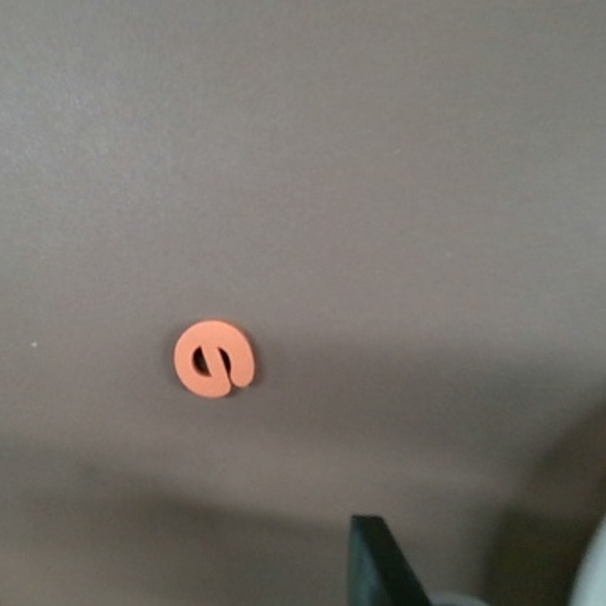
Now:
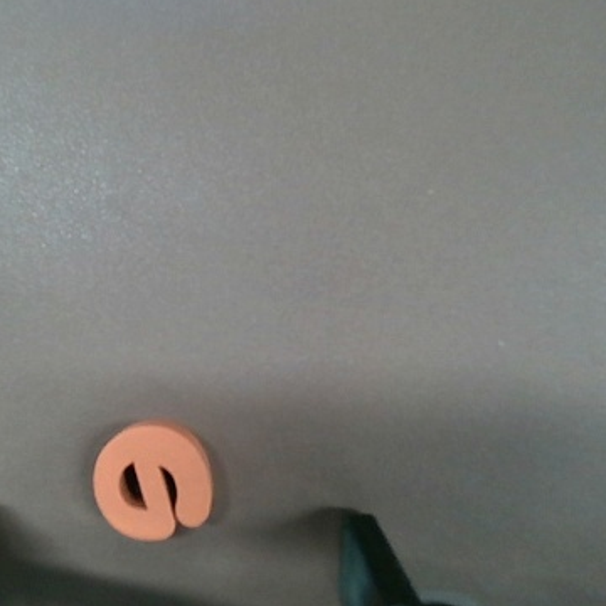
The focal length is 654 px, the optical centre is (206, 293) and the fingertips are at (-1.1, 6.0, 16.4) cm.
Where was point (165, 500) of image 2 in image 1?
[222, 370]
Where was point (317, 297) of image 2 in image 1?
[323, 230]
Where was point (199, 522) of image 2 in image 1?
[246, 384]
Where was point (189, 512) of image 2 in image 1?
[239, 377]
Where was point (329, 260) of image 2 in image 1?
[329, 203]
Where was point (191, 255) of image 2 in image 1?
[232, 204]
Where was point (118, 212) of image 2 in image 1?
[180, 177]
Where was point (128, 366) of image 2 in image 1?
[193, 282]
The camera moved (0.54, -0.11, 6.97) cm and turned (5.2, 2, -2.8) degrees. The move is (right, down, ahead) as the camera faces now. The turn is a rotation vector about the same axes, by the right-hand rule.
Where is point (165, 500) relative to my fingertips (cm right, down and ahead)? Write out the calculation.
Same point in image 1: (222, 370)
Lens distortion: small
Corrected for the turn = (222, 370) rotated by (-5.2, -2, 2.8) degrees = (194, 431)
Shift in y = 431 - 500 = -69 px
Pixels from centre = 431 - 293 = 138 px
Depth = (focal length * move down - pixels from centre * move ahead) / shift = (654 * (-0.11) - 138 * 6.97) / (-69) = (-71.94 - 961.86) / (-69) = -1033.8 / (-69) = 15.0 cm
Right of the camera = (x - centre x) * depth / focal length = (165 - 206) * 15.0 / 654 = -0.9 cm
Down from the camera = (y - centre y) * depth / focal length = (500 - 293) * 15.0 / 654 = 4.7 cm
Offset = (right, down, depth) - fingertips = (-0.9, 4.7, 15.0) - (-1.1, 6.0, 16.4) = (0.2, -1.3, -1.4) cm
Between the fingers? maybe
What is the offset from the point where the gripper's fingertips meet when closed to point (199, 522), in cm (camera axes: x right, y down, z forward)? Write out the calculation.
Same point in image 1: (246, 384)
Lens distortion: small
Corrected for the turn = (246, 384) rotated by (-5.2, -2, 2.8) degrees = (218, 447)
Shift in y = 447 - 522 = -75 px
Pixels from centre = 447 - 293 = 154 px
Depth = (focal length * move down - pixels from centre * move ahead) / shift = (654 * (-0.11) - 154 * 6.97) / (-75) = (-71.94 - 1073.38) / (-75) = -1145.32 / (-75) = 15.3 cm
Right of the camera = (x - centre x) * depth / focal length = (199 - 206) * 15.3 / 654 = -0.2 cm
Down from the camera = (y - centre y) * depth / focal length = (522 - 293) * 15.3 / 654 = 5.4 cm
Offset = (right, down, depth) - fingertips = (-0.2, 5.4, 15.3) - (-1.1, 6.0, 16.4) = (0.9, -0.6, -1.1) cm
Between the fingers? yes
